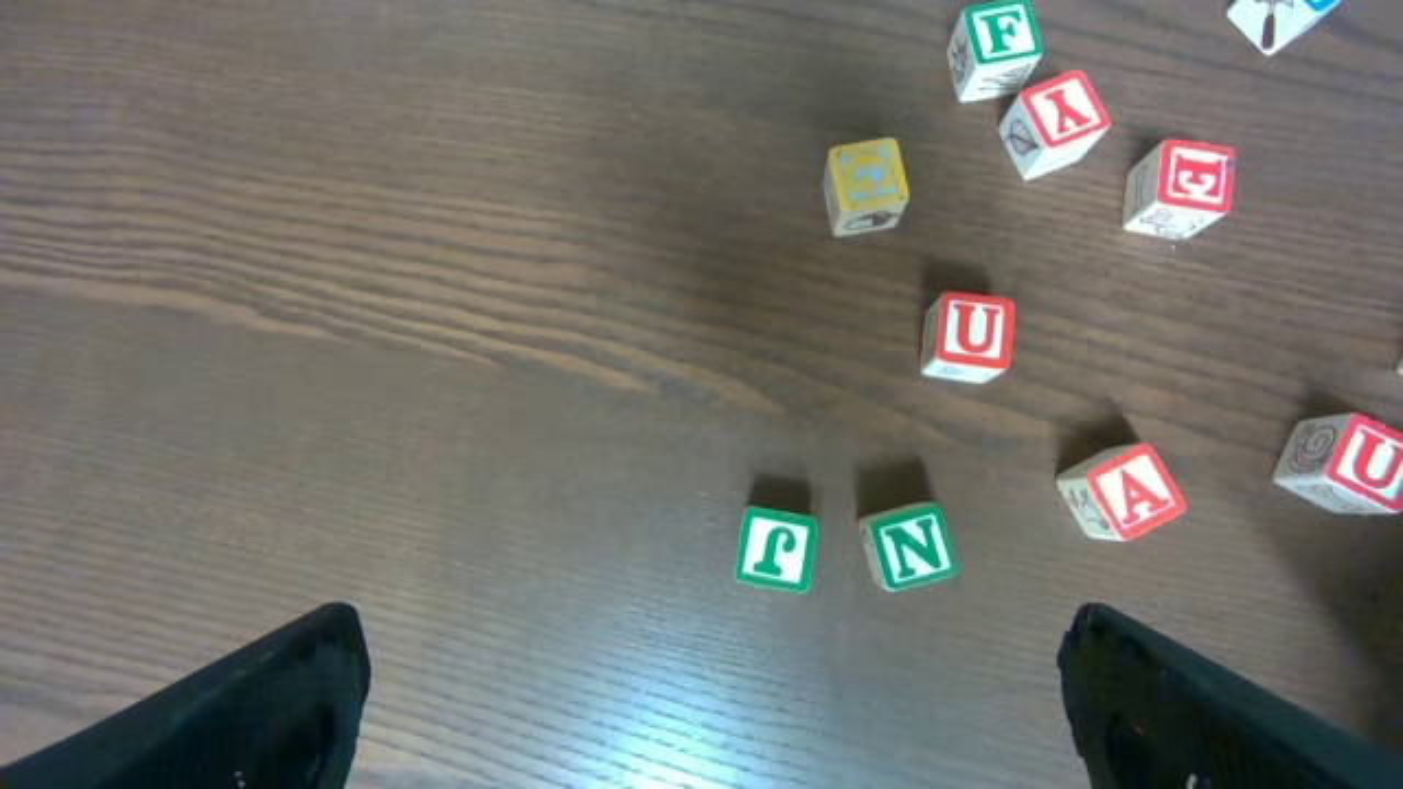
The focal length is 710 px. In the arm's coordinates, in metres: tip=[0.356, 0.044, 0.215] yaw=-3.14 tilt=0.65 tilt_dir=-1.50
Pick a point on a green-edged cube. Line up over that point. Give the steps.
Green-edged cube: pixel (777, 533)
Going straight down, the gripper lands at: (728, 569)
Error right in the picture ≈ 0.020 m
Error up in the picture ≈ 0.016 m
Picture right, in the arm's axes = (cos(yaw), sin(yaw)) = (cos(-3.14), sin(-3.14)) = (-1.000, -0.002)
Picture up, in the arm's axes = (-sin(yaw), cos(yaw)) = (0.002, -1.000)
Move = error right × picture right + error up × picture up = 0.020 × (-1.000, -0.002) + 0.016 × (0.002, -1.000) = (-0.020, -0.016) m
Goal = tip + move = (0.356, 0.044) + (-0.020, -0.016) = (0.336, 0.028) m
Length of the move = √((-0.020)² + (-0.016)²) = 0.026 m
Lined up before the move (within 0.02 m)? 0.026 ≥ 0.02, so no
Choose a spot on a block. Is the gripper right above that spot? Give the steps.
Block: pixel (1342, 456)
Going straight down, the gripper lands at: (728, 569)
Error right in the picture ≈ 0.242 m
Error up in the picture ≈ 0.047 m
Picture right, in the arm's axes = (cos(yaw), sin(yaw)) = (cos(-3.14), sin(-3.14)) = (-1.000, -0.002)
Picture up, in the arm's axes = (-sin(yaw), cos(yaw)) = (0.002, -1.000)
Move = error right × picture right + error up × picture up = 0.242 × (-1.000, -0.002) + 0.047 × (0.002, -1.000) = (-0.242, -0.047) m
Goal = tip + move = (0.356, 0.044) + (-0.242, -0.047) = (0.114, -0.003) m
Length of the move = √((-0.242)² + (-0.047)²) = 0.247 m
Lined up (within 0.02 m)? 0.247 ≥ 0.02, so no
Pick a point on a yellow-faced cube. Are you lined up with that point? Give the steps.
Yellow-faced cube: pixel (864, 174)
Going straight down, the gripper lands at: (728, 569)
Error right in the picture ≈ 0.059 m
Error up in the picture ≈ 0.170 m
Picture right, in the arm's axes = (cos(yaw), sin(yaw)) = (cos(-3.14), sin(-3.14)) = (-1.000, -0.002)
Picture up, in the arm's axes = (-sin(yaw), cos(yaw)) = (0.002, -1.000)
Move = error right × picture right + error up × picture up = 0.059 × (-1.000, -0.002) + 0.170 × (0.002, -1.000) = (-0.059, -0.170) m
Goal = tip + move = (0.356, 0.044) + (-0.059, -0.170) = (0.297, -0.126) m
Length of the move = √((-0.059)² + (-0.170)²) = 0.180 m
Lined up (within 0.02 m)? 0.180 ≥ 0.02, so no
